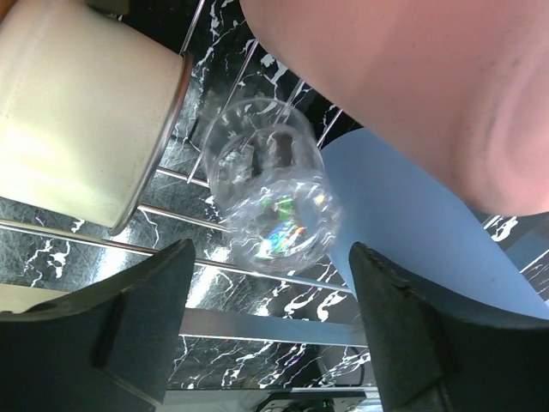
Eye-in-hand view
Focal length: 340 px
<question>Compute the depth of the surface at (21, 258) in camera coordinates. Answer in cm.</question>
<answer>23.2 cm</answer>
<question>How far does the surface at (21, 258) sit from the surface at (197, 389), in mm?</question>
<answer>282 mm</answer>
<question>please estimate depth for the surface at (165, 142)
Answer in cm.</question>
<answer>10.4 cm</answer>
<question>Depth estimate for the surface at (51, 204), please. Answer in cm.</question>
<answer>11.0 cm</answer>
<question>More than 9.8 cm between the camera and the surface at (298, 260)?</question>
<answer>yes</answer>
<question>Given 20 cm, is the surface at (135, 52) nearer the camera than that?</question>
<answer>yes</answer>
